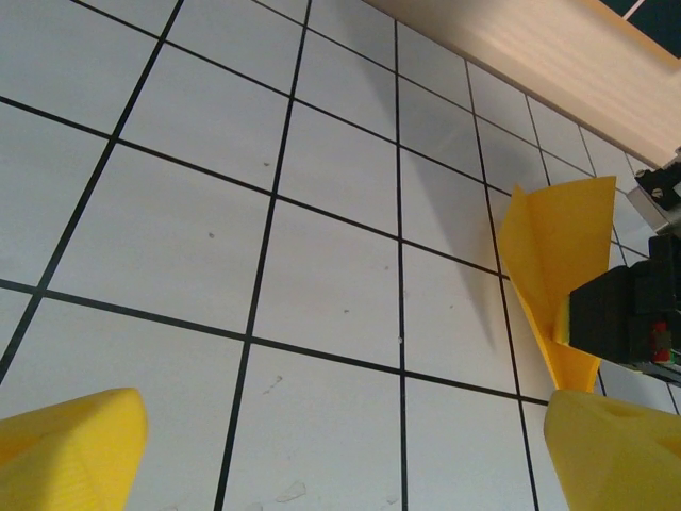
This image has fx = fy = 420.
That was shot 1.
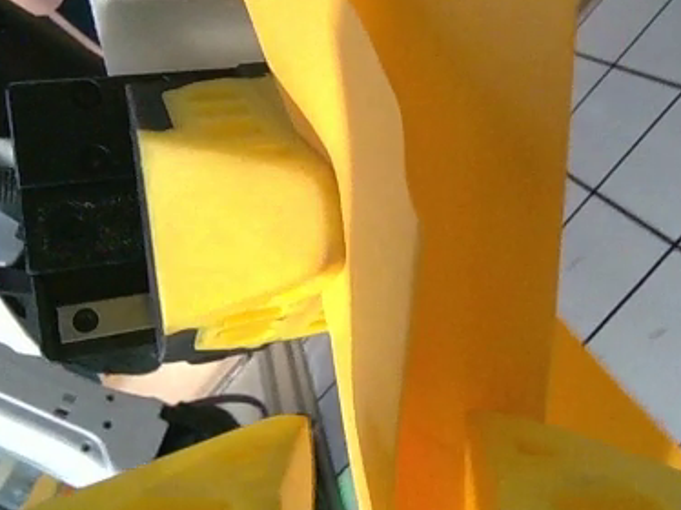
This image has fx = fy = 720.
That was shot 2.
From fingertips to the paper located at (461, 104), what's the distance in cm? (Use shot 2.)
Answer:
Looks like 4.6 cm.
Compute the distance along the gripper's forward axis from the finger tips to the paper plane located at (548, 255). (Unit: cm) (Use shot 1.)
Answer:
23.4 cm from the fingertips.
